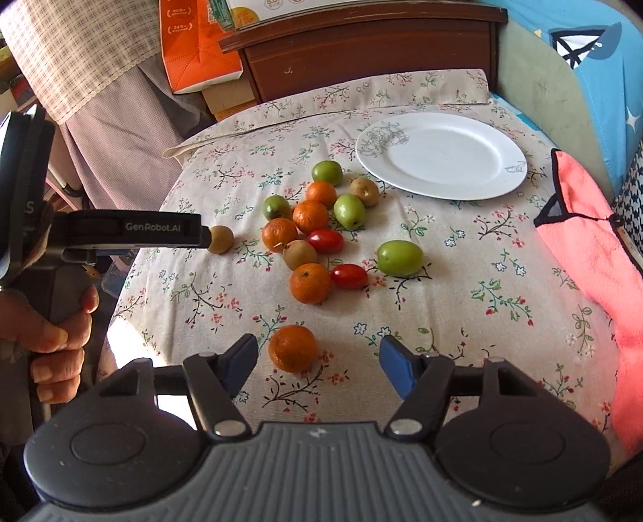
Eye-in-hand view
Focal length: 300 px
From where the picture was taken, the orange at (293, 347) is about 18.6 centimeters away.
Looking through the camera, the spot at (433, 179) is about 28.1 centimeters away.
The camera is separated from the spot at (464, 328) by 19.0 centimeters.
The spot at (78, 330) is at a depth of 14.3 centimeters.
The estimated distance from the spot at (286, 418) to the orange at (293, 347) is 5.1 centimeters.
